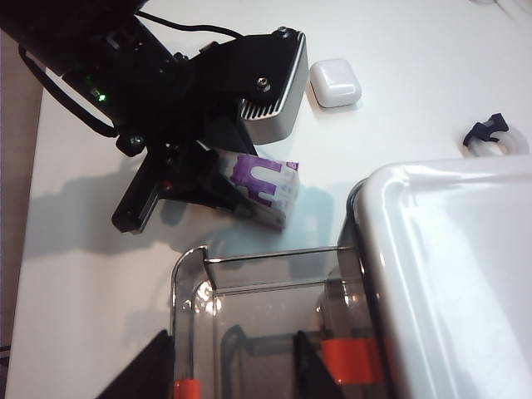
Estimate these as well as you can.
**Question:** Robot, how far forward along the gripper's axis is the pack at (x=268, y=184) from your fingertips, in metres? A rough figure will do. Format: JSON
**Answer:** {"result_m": 0.17}

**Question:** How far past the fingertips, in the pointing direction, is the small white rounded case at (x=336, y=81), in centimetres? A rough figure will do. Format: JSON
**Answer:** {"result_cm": 31}

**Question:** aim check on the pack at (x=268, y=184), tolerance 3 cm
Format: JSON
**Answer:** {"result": false}

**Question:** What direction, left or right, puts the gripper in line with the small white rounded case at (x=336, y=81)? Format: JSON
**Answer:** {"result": "right"}

